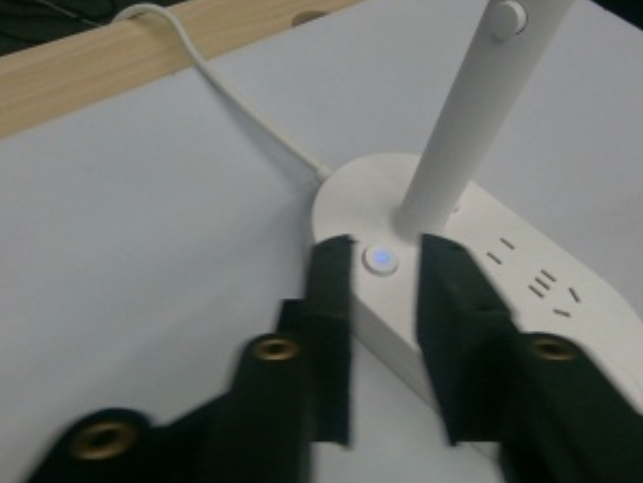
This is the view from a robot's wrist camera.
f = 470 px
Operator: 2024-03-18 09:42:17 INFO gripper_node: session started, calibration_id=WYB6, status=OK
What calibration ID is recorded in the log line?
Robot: The recorded calibration ID is WYB6.
Operator: How far away does the lit blue button at (379, 258) sit from the point where this was shot (centimeters)? Just the number.
Robot: 20.9
Operator: Please determine how far apart the lit blue button at (379, 258) and the spot at pixel (85, 61) are. Use centimeters. Just the number.
Robot: 26.4
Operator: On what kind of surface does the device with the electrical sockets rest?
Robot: A plain, pale tabletop
Operator: Please identify which of the spot at pixel (85, 61) and the spot at pixel (89, 315) is nearest the camera.
Robot: spot at pixel (89, 315)
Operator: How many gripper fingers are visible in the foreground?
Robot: Two gripper fingers
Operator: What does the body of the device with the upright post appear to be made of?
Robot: It appears to be made of smooth plastic.
